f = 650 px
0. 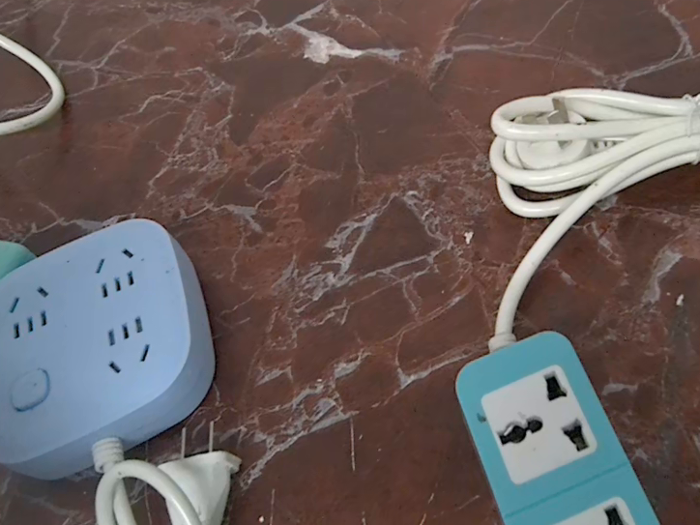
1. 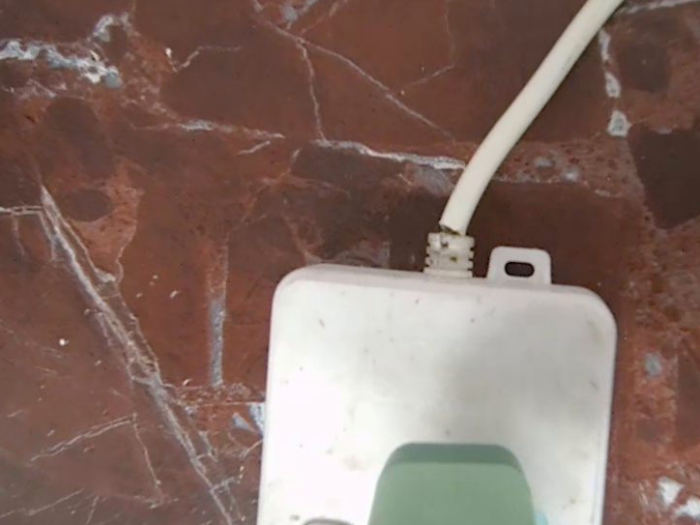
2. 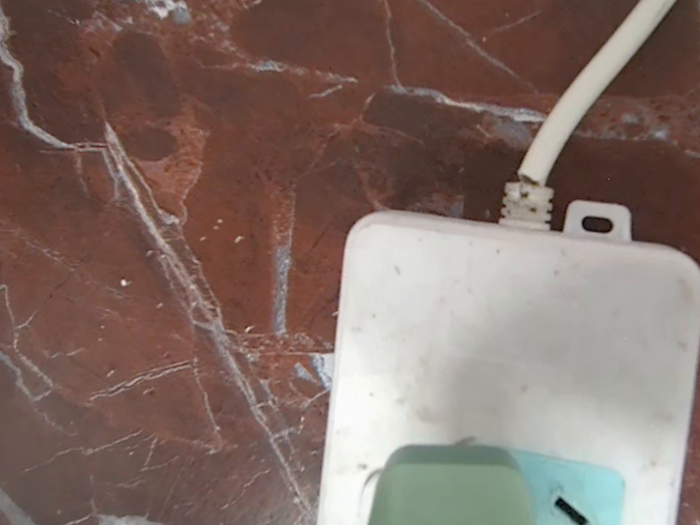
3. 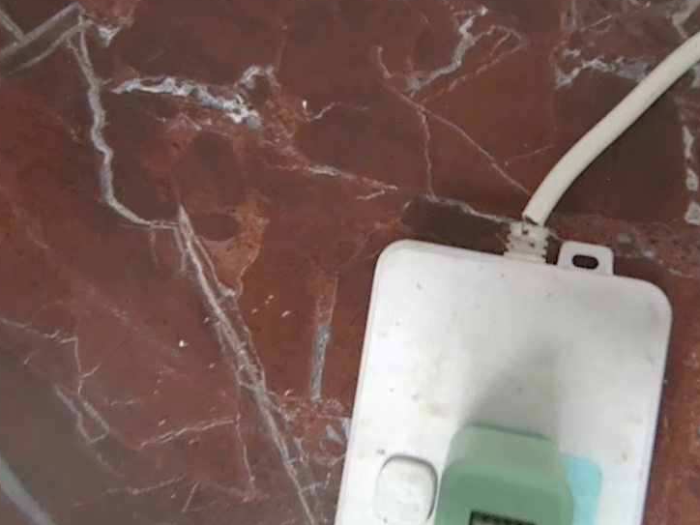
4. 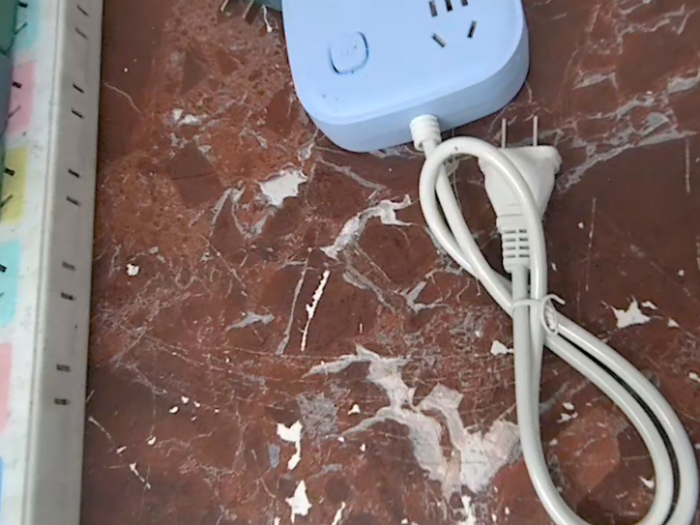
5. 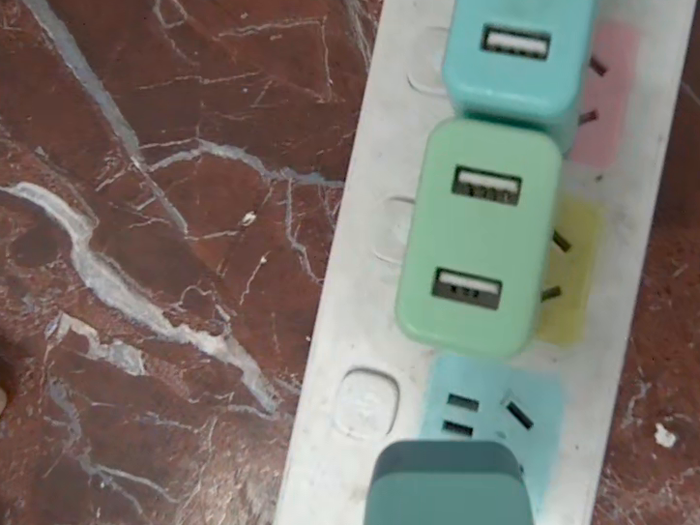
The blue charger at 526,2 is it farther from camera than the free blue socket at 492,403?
Nope

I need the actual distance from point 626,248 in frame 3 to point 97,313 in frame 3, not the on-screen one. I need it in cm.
About 17.6 cm

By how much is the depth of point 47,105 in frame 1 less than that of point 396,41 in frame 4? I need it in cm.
5.4 cm

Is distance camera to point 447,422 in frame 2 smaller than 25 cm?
Yep

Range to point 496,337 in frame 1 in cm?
About 14.1 cm

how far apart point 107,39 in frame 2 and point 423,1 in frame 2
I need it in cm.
About 9.2 cm

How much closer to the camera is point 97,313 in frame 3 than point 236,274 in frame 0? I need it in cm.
10.9 cm

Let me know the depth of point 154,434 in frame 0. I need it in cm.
About 30.7 cm

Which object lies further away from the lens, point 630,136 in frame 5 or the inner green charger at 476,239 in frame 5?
Point 630,136 in frame 5

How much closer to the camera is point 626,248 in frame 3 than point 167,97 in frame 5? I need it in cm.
3.4 cm

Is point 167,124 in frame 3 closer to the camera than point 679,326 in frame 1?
Nope

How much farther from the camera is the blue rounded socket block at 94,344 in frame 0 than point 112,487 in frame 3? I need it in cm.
7.6 cm

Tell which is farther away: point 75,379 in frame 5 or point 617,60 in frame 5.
Point 75,379 in frame 5

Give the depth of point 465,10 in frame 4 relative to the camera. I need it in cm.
About 25.3 cm

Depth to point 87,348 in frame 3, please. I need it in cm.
About 23.9 cm

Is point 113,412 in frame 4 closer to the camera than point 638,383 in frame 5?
Nope

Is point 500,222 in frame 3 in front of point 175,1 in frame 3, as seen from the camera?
Yep

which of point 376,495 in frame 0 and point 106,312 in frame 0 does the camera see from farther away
Point 106,312 in frame 0

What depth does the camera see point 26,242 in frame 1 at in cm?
About 20.9 cm

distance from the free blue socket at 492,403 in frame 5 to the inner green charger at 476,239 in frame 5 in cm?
About 5.8 cm

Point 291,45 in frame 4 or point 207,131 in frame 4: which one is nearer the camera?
Point 291,45 in frame 4

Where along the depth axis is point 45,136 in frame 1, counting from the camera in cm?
About 20.7 cm

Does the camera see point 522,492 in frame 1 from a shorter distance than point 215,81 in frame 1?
Yep

